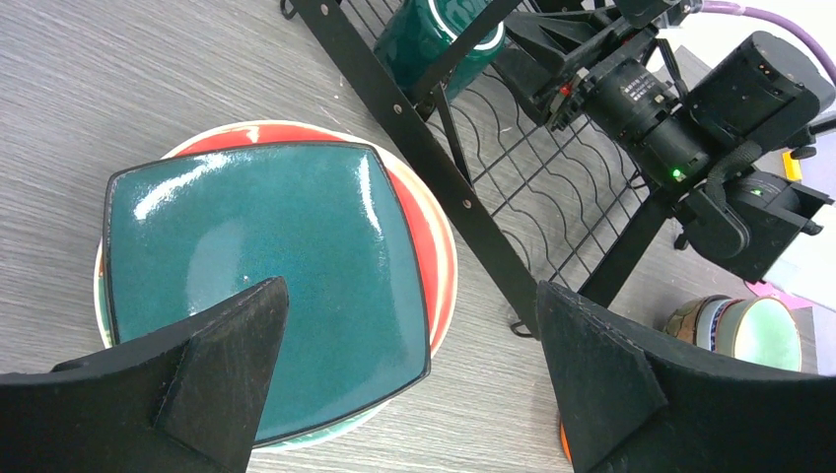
<question>Tell me if the tool tip is pointed at the glossy dark green ceramic mug at (428, 24) with no more than 0.03 meters of miss. Reply YES or NO.</question>
<answer>YES.</answer>
<question>Guess how far the glossy dark green ceramic mug at (428, 24) is from the lens.</question>
<answer>0.308 meters.</answer>
<question>Teleop check — nudging the hand 0.04 meters forward, would it still be short of the glossy square teal plate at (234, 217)? Reply YES or NO.</question>
<answer>YES.</answer>
<question>Which direction, left or right, aligns the end effector with the glossy square teal plate?</question>
<answer>Left.</answer>
